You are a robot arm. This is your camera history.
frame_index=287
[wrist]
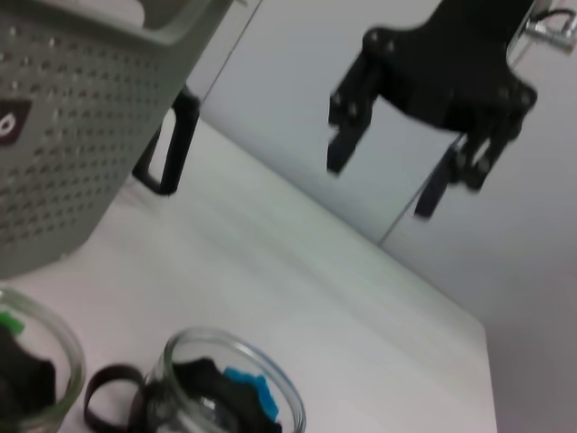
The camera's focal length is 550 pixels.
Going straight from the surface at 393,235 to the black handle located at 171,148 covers 0.498 meters.
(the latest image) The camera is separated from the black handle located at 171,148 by 0.472 meters.
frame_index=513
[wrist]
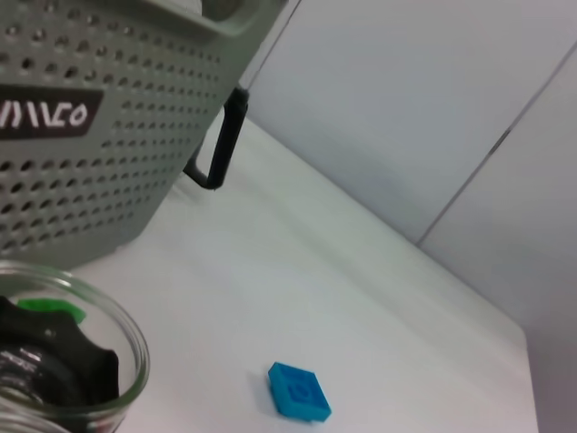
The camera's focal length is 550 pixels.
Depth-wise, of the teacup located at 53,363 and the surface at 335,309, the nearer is the teacup located at 53,363.
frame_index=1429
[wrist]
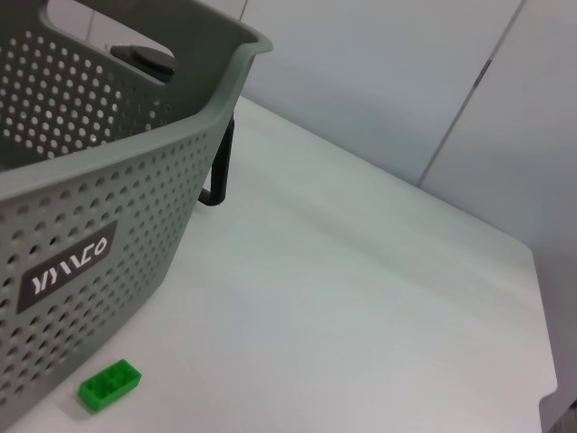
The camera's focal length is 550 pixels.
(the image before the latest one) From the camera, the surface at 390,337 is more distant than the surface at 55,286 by 0.280 meters.
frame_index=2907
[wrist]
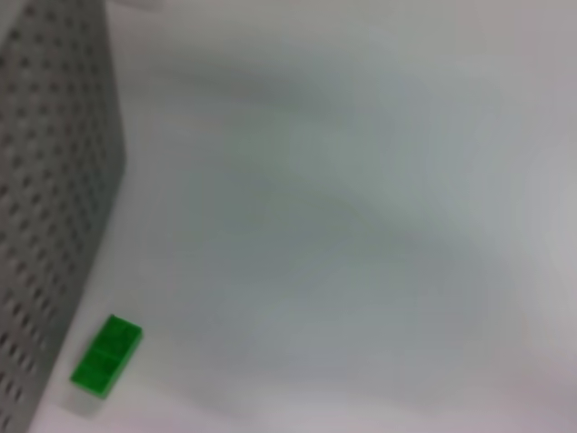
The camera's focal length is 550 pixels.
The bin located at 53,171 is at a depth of 0.190 meters.
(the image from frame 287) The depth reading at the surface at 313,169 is 0.911 meters.
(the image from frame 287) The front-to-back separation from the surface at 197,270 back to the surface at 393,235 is 0.439 meters.
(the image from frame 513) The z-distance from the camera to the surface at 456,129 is 0.841 meters.
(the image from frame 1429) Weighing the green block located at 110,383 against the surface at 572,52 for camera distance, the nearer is the green block located at 110,383.
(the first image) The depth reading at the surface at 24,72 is 0.206 meters.
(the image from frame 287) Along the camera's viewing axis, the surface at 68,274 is 0.340 meters out.
